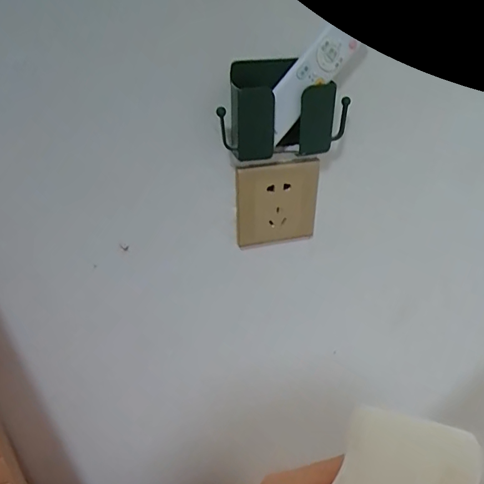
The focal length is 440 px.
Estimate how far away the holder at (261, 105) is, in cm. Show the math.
Edge pixels: (216, 109), (347, 109)
Real span ≈ 11.8 cm
Apparent span = 347 − 216 = 131 px
Distance from the camera = focal length × real span ÷ apparent span = 440 × 11.8 ÷ 131 = 39.6 cm
